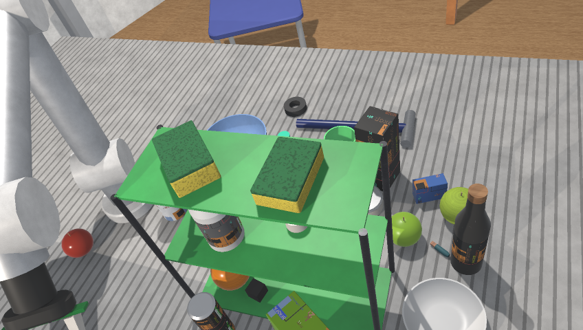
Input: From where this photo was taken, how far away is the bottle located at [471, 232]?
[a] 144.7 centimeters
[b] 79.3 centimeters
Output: [b]
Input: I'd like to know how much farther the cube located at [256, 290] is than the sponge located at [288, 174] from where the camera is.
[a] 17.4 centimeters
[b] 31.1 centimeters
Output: [b]
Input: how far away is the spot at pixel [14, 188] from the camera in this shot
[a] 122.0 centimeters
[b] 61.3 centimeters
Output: [b]
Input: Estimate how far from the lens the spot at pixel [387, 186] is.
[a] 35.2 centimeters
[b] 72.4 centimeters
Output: [b]
